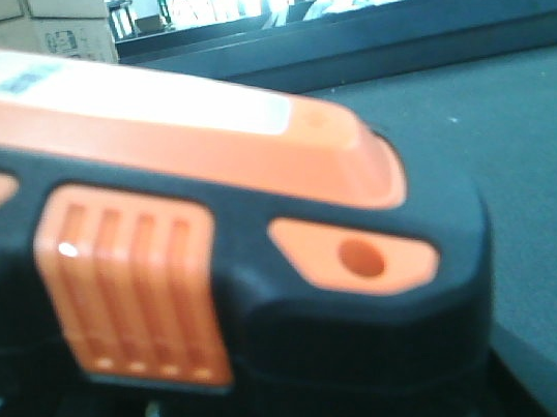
Question: Check whether the distance from the camera to point (7, 209) is below 10cm. Yes or no?
Answer: Yes.

Question: Point (130, 115) closer than 10cm to the lens? Yes or no?
Answer: Yes.

Question: Which of point (324, 87) and point (420, 396) is at the greater distance from the camera?
Answer: Point (324, 87).

Question: If I'm looking through this camera, how far away is point (401, 160)?
Answer: Around 8.0cm.

Question: Find the depth of point (11, 60).
Answer: Around 8.8cm.

Question: What's the z-distance of point (108, 339) from the camera?
Answer: Around 6.6cm.

